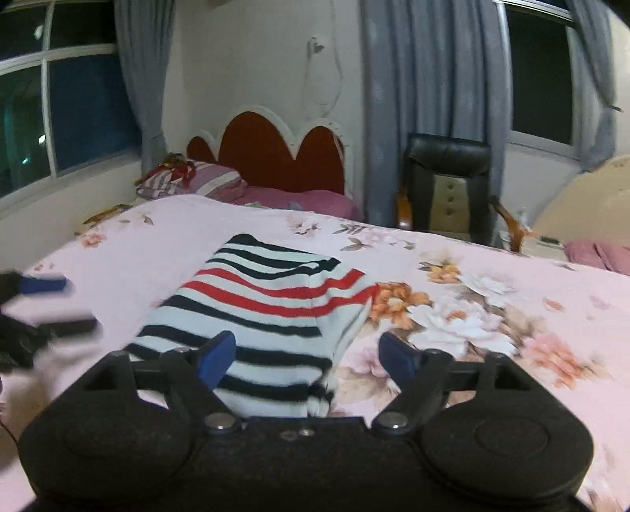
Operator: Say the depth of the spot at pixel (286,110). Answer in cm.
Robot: Maybe 171.5 centimetres.
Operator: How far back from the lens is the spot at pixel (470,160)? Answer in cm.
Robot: Somewhere near 121.4 centimetres.
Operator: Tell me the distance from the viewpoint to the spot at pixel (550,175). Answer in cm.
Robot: 121.1 centimetres, roughly.
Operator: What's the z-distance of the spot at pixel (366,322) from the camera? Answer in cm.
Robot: Roughly 35.6 centimetres.
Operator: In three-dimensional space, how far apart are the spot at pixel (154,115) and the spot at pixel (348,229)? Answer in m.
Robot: Close to 2.023 metres.
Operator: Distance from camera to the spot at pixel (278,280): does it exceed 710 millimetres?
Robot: No
